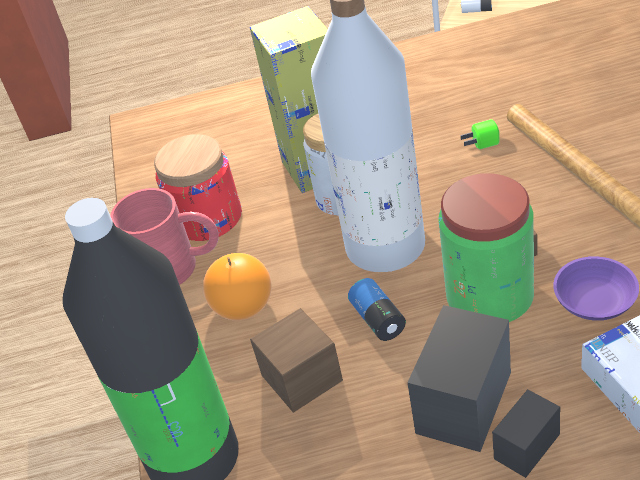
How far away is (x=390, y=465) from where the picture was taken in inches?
34.38

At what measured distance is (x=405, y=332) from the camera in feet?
3.215

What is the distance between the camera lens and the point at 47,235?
7.055 feet

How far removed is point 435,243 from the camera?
106.2cm

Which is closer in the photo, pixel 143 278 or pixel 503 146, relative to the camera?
pixel 143 278

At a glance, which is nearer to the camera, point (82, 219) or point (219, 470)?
point (82, 219)

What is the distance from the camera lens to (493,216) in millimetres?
889

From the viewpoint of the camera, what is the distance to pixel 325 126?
0.935 meters

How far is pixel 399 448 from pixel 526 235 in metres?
0.225

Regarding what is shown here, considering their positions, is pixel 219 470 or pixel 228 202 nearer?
pixel 219 470

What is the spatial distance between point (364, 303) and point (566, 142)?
12.58 inches

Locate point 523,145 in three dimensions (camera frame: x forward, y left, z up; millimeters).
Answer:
(1154, -239, 111)

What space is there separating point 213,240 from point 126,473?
2.481ft

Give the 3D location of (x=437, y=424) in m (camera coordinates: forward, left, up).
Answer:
(0.866, -0.104, -0.163)

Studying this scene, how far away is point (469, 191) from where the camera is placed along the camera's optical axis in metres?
0.917

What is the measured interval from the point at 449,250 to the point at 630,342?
182 mm

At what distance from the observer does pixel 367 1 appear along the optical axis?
8.645ft
